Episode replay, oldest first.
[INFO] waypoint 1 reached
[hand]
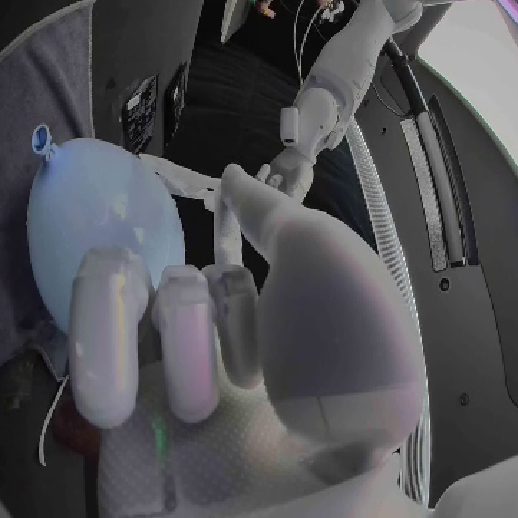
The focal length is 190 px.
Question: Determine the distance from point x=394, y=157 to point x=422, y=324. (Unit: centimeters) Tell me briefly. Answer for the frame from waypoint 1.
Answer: Around 130 cm, point to point.

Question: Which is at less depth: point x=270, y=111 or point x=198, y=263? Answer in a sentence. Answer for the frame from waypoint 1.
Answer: That's point x=198, y=263.

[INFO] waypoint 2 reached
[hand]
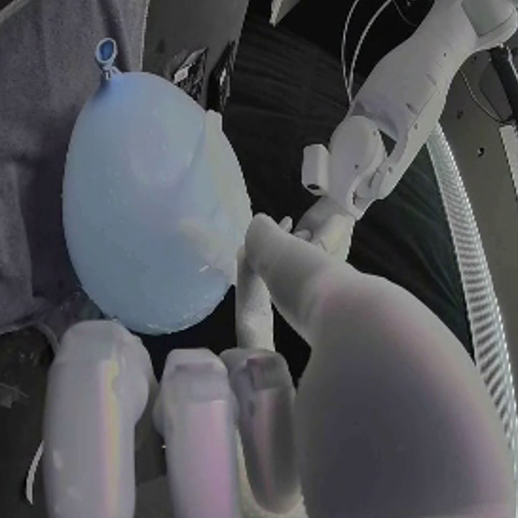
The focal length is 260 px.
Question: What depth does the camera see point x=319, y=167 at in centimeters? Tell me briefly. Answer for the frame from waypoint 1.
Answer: Roughly 157 cm.

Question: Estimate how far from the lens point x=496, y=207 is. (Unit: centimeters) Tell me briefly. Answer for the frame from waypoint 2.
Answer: Close to 132 cm.

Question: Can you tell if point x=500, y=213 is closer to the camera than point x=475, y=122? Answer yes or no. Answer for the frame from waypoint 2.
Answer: Yes.

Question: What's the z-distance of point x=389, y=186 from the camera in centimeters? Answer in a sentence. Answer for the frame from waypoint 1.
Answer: It's roughly 156 cm from the lens.

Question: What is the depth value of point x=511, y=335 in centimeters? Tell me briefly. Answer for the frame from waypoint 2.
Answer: 98 cm from the camera.

